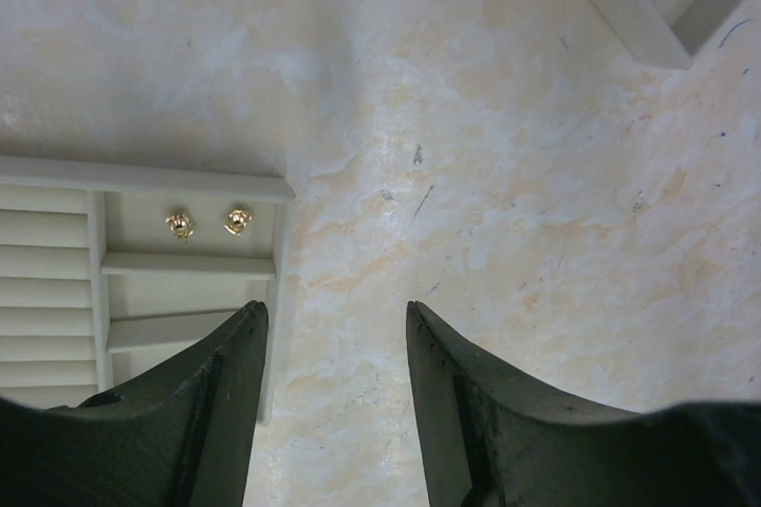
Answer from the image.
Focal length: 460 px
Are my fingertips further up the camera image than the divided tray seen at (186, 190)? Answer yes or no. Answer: no
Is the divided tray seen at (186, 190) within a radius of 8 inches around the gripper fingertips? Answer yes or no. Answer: yes
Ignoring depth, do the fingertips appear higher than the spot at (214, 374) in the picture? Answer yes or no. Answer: yes
